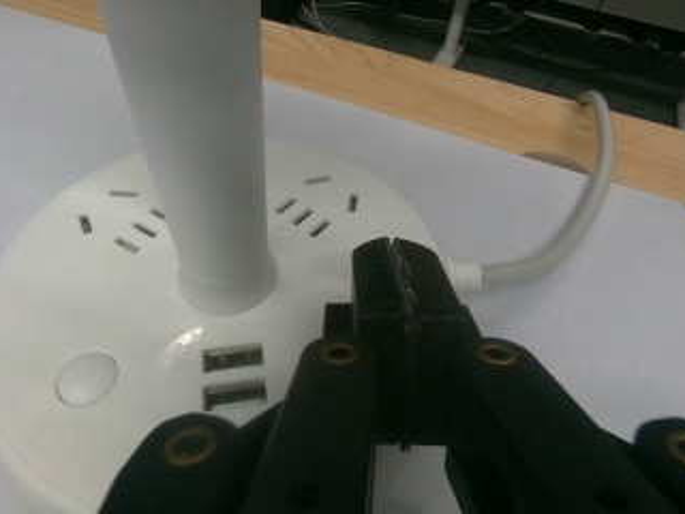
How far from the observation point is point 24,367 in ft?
0.323

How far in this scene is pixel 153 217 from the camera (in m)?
0.126

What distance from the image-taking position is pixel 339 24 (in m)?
1.675

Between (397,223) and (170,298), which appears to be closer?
(170,298)

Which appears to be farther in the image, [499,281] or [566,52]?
[566,52]

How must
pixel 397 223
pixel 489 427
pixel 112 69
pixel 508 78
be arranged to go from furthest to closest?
pixel 508 78, pixel 112 69, pixel 397 223, pixel 489 427

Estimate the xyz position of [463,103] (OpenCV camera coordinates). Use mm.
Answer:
(70, -89, 270)

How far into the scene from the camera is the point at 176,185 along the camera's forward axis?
83mm

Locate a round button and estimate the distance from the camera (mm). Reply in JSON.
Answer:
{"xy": [86, 378], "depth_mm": 98}

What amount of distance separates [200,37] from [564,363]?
135 mm

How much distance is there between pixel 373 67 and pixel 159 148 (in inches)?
9.33

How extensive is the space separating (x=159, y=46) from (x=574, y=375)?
5.51 inches

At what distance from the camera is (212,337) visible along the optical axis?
106mm

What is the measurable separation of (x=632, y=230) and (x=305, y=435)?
0.180 meters

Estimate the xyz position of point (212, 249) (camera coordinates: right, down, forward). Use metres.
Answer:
(-0.027, -0.002, 0.096)

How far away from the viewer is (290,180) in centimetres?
14.1

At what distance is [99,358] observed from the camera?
0.101 meters

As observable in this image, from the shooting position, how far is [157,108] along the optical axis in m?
0.071

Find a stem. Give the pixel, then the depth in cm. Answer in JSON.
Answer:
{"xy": [195, 138], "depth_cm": 7.5}
